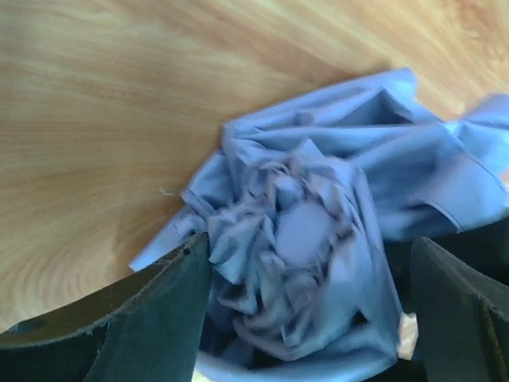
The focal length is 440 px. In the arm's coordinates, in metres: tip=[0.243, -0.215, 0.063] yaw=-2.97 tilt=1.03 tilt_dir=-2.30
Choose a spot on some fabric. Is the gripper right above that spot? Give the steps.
Fabric: pixel (341, 171)
Spot straight below the gripper: (224, 212)
Error right in the image ≈ 0.016 m
Error up in the image ≈ 0.022 m
Image right, in the arm's axes = (cos(yaw), sin(yaw)) = (cos(-2.97), sin(-2.97)) = (-0.985, -0.171)
Image up, in the arm's axes = (-sin(yaw), cos(yaw)) = (0.171, -0.985)
Move = error right · image right + error up · image up = 0.016 · (-0.985, -0.171) + 0.022 · (0.171, -0.985) = (-0.012, -0.024) m
Goal = tip + move = (0.243, -0.215) + (-0.012, -0.024) = (0.231, -0.239) m
Distance to move = √((-0.012)² + (-0.024)²) = 0.027 m
Lined up (within 0.02 m)? 0.027 ≥ 0.02, so no
